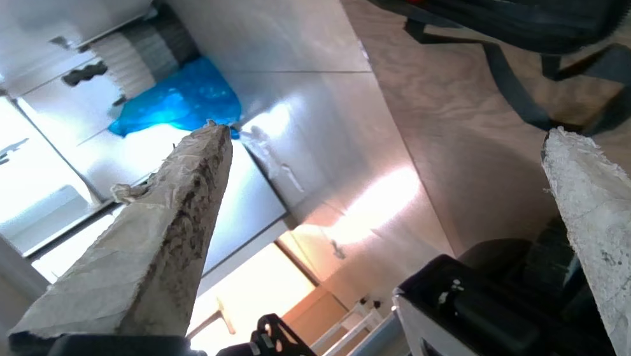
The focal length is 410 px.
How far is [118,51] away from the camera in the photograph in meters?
1.75

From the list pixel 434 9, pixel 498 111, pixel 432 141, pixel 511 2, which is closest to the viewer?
pixel 511 2

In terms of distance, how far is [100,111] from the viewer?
6.579ft

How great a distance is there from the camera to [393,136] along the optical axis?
0.82m

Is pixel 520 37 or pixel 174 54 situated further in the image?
pixel 174 54

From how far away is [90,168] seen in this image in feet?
6.93

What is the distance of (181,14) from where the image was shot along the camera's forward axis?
185.6cm

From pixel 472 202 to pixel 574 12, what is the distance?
543 mm

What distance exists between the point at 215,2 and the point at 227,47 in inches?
7.92

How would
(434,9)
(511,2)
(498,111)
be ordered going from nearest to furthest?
(511,2) < (434,9) < (498,111)

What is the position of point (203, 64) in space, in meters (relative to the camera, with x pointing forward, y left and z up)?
(1.887, 0.496, 0.507)

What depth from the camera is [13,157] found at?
82.56 inches

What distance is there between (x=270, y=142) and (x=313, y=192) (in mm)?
313

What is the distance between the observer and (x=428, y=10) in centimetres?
33.4

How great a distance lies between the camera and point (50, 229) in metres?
2.26

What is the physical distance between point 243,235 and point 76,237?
83.5 centimetres

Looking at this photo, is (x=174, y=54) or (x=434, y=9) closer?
(x=434, y=9)

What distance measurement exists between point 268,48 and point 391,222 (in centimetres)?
58.8

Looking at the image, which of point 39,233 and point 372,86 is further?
point 39,233

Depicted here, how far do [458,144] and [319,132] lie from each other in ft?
1.98

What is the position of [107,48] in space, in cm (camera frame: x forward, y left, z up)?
(174.1, 84.0, 52.8)

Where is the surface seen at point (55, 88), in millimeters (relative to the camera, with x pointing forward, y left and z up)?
(1909, 1138, 395)

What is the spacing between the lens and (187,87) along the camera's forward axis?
1863 millimetres
